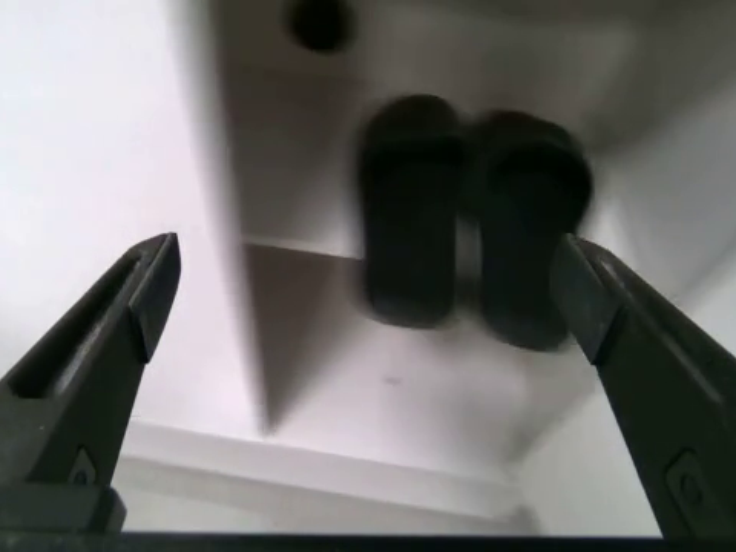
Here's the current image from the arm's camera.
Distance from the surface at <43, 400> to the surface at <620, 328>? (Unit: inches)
Looks like 4.0 in.
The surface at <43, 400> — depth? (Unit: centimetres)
7.0 cm, roughly.
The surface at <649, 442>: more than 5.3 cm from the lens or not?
yes
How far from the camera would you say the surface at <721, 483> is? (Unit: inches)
That's 2.9 in.
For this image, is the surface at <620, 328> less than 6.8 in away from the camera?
yes
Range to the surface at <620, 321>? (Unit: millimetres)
I'd estimate 101 mm.
